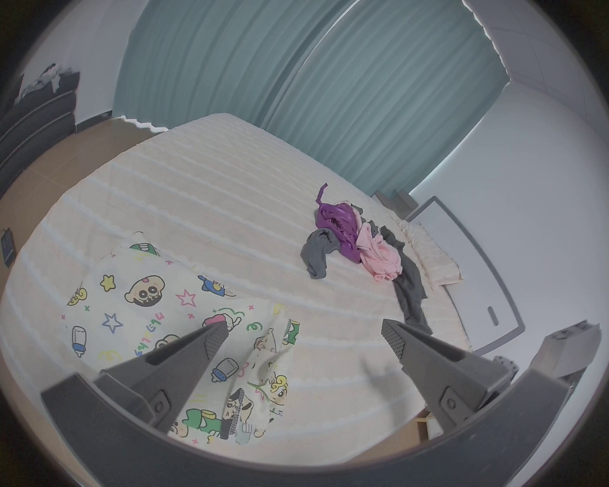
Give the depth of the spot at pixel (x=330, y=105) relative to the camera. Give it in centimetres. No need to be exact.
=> 108
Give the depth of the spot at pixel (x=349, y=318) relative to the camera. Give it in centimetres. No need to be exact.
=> 37
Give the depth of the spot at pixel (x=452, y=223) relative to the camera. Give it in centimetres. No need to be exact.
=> 120
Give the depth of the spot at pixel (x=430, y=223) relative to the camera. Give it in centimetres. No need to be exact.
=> 141
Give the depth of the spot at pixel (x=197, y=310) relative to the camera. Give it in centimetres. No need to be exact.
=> 18
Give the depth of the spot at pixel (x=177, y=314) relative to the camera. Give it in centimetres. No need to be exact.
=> 16
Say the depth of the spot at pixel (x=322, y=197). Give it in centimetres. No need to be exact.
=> 74
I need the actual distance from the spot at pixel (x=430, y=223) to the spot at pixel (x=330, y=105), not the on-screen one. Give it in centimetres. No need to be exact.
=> 144
